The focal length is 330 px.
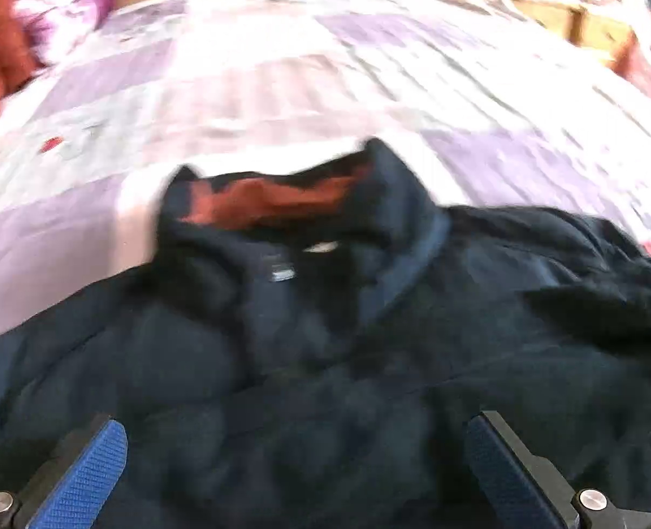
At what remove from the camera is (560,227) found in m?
0.24

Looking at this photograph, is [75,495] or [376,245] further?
[376,245]

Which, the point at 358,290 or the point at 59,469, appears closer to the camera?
the point at 59,469

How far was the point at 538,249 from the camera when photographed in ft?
0.77

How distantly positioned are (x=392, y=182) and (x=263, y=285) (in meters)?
0.12

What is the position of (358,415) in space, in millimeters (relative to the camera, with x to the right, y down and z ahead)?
(17, 72, 153)

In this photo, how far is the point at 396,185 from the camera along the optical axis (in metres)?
0.23

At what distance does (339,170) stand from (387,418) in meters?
0.18

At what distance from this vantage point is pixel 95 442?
0.07 meters

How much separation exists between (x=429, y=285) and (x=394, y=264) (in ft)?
0.08

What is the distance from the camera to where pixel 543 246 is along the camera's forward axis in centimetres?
23.5

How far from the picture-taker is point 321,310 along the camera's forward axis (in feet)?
0.63

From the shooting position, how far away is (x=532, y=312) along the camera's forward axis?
19.1cm

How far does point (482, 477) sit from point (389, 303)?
0.12 metres

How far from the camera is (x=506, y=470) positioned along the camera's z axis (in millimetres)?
68

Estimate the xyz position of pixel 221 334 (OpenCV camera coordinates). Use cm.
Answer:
(-5.8, 3.9, 18.3)
